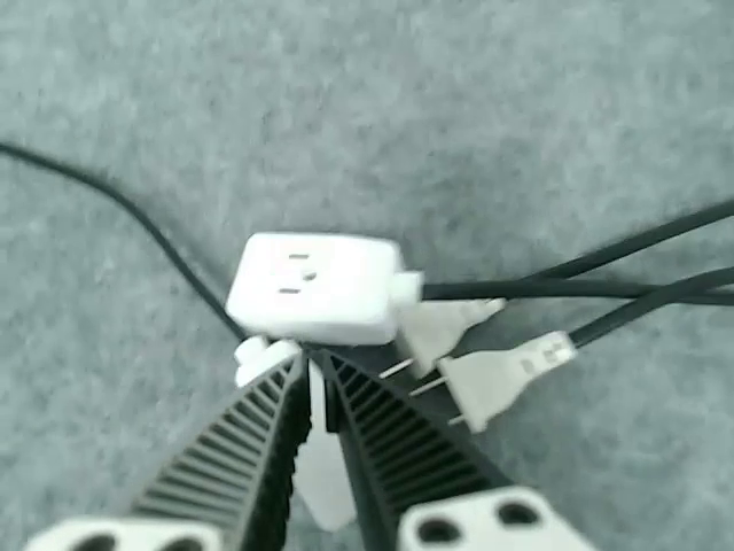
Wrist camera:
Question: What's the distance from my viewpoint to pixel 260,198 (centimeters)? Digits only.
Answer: 18.9

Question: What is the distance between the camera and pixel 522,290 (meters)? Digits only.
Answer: 0.170

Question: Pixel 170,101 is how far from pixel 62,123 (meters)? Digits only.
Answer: 0.041

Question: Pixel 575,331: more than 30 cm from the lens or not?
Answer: nope

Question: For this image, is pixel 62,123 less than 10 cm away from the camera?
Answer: nope

